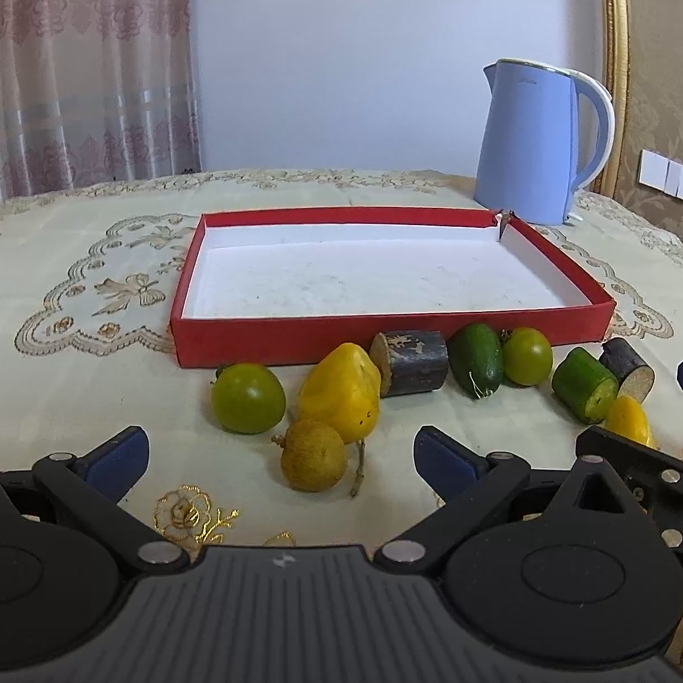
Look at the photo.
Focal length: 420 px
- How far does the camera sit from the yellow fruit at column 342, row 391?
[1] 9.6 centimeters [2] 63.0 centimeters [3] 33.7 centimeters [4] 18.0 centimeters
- [4] 18.0 centimeters
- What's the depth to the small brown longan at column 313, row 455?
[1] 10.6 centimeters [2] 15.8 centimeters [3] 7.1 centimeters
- [2] 15.8 centimeters
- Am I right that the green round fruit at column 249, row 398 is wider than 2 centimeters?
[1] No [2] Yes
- [2] Yes
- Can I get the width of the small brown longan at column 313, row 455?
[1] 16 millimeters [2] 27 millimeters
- [2] 27 millimeters
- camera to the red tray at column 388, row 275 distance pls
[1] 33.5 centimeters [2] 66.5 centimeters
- [1] 33.5 centimeters
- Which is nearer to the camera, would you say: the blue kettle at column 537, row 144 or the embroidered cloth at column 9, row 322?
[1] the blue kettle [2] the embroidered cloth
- [2] the embroidered cloth
